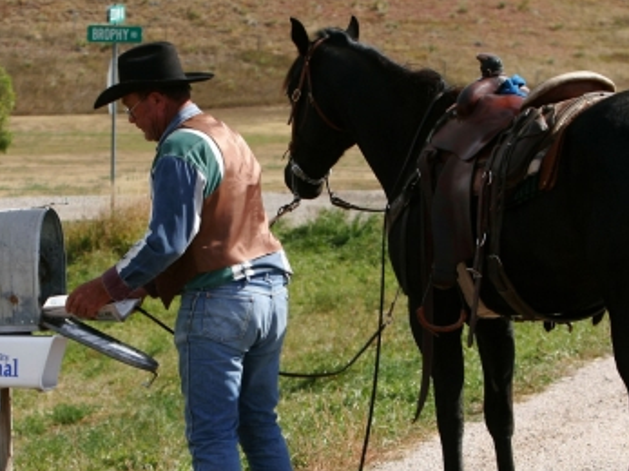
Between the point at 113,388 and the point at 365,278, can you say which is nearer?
the point at 113,388

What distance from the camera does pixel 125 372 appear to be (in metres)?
23.8

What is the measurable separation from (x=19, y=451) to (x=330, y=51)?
7554 millimetres

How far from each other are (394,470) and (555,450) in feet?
3.41

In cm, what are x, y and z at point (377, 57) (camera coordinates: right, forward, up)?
(31, 1198, 87)

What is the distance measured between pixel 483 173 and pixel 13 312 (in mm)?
2213

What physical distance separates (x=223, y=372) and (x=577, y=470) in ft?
14.3

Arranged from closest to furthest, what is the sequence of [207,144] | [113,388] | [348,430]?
[207,144]
[348,430]
[113,388]

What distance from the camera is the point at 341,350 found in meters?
22.7

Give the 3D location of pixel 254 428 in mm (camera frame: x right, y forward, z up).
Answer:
(-250, 10261, -806)

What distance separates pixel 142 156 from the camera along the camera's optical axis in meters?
69.0

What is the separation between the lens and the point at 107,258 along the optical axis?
30.7 metres

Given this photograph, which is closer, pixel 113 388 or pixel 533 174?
pixel 533 174

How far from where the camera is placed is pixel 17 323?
31.2 ft

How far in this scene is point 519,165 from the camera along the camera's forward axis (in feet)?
33.7

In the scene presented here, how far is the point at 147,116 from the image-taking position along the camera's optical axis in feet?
32.6

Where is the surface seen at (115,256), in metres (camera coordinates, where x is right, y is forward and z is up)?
(-2.51, 30.93, -0.26)

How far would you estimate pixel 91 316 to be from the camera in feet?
31.5

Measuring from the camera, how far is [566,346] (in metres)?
20.1

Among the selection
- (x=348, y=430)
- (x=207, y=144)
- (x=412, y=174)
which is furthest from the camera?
(x=348, y=430)

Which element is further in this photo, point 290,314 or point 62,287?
point 290,314

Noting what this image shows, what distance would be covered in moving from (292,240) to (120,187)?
17.1 ft

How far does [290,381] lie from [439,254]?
34.3 feet
